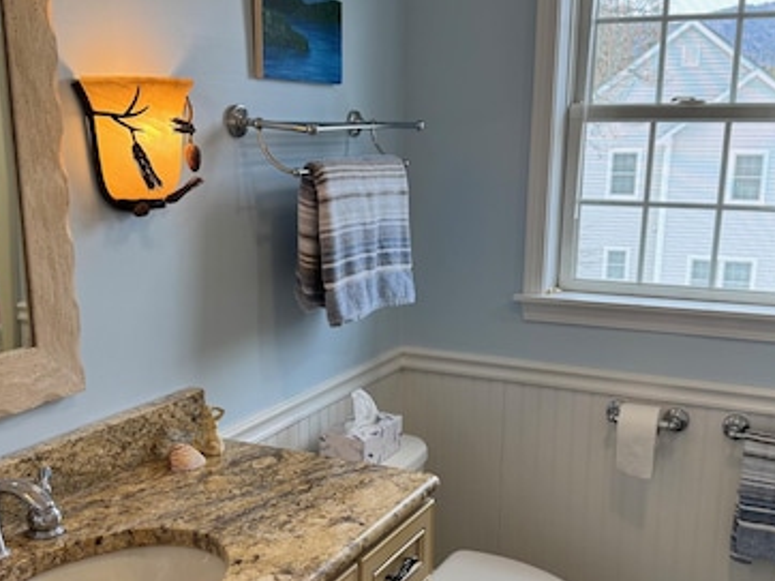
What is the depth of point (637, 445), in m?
2.523
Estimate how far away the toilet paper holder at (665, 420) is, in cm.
252.1
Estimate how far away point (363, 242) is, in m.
2.139
